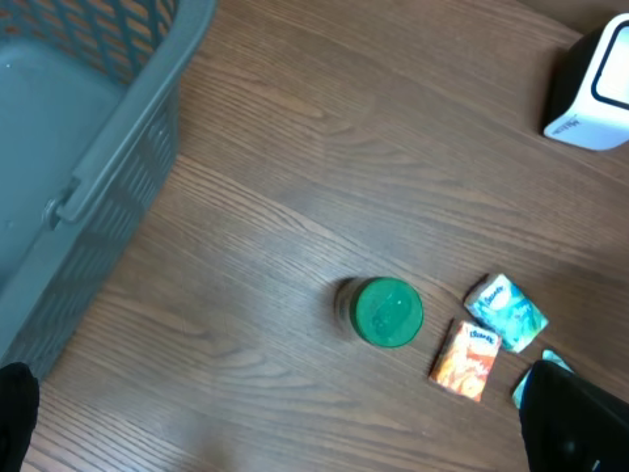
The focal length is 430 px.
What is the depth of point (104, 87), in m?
0.480
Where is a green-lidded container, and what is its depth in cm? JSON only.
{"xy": [379, 314], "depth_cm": 39.4}
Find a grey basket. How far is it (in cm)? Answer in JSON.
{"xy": [7, 175], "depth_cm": 46.2}
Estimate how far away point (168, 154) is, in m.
0.406
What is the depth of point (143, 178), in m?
0.365
